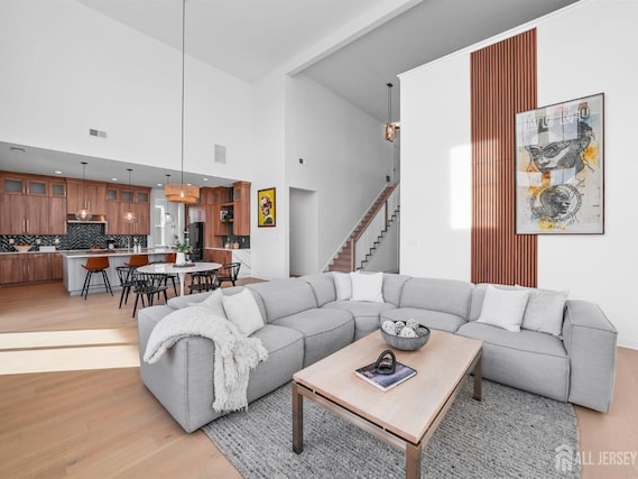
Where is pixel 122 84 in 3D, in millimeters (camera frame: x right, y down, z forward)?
(-4017, -3164, 5898)

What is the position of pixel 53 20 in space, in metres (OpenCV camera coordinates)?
(-4.70, -3.86, 5.08)

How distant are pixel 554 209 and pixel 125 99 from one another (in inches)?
306

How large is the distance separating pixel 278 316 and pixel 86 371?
190 cm

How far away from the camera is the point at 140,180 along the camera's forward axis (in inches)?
319

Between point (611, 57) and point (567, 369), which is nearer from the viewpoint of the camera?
point (567, 369)

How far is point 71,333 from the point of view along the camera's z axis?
12.4ft

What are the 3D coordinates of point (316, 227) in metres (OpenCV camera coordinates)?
(-0.07, -0.35, 8.14)

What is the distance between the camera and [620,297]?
11.6ft

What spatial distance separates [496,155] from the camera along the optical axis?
4.41m

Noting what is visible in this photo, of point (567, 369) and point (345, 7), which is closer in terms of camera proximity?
point (567, 369)

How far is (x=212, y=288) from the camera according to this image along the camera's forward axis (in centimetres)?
523

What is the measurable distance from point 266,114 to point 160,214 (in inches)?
206

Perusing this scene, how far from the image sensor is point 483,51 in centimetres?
453

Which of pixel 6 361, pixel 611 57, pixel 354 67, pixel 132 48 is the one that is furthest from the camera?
pixel 354 67

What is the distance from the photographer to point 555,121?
3935mm

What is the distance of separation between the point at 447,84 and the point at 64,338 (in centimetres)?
666

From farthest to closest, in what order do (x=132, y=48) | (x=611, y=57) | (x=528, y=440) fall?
(x=132, y=48) → (x=611, y=57) → (x=528, y=440)

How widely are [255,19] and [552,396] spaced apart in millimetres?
7255

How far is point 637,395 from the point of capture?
8.10 ft

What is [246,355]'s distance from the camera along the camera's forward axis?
6.91 feet

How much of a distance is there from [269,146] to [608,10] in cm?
637

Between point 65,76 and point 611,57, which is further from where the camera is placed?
point 65,76
